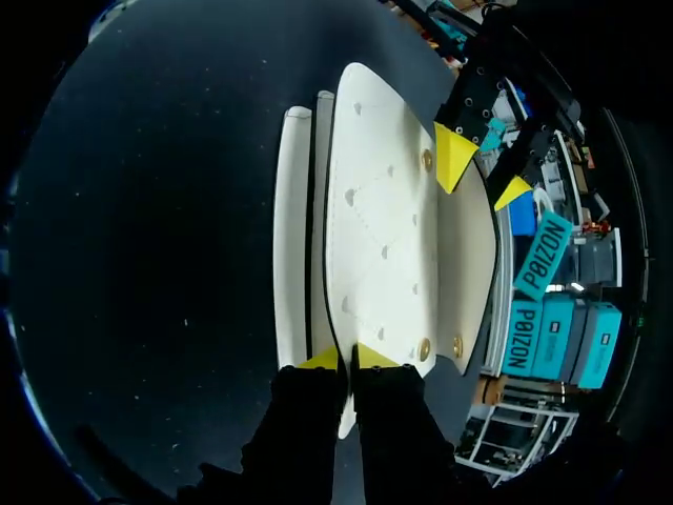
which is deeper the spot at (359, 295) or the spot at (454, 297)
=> spot at (454, 297)
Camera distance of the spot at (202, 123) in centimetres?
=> 9.1
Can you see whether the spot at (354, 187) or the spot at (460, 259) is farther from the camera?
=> spot at (460, 259)
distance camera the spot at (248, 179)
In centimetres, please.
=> 11.3
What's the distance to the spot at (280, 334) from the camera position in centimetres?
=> 12.4
